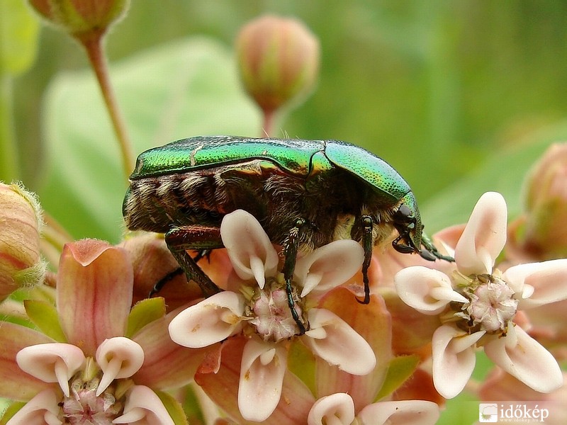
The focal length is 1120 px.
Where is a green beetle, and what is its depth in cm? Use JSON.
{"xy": [273, 195], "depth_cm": 5.7}
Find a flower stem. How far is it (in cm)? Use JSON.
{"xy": [108, 95], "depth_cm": 7.3}
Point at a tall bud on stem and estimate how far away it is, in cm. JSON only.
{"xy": [277, 62], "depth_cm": 8.8}
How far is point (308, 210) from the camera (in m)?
0.057
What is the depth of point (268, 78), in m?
0.089
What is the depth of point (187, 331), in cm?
5.5
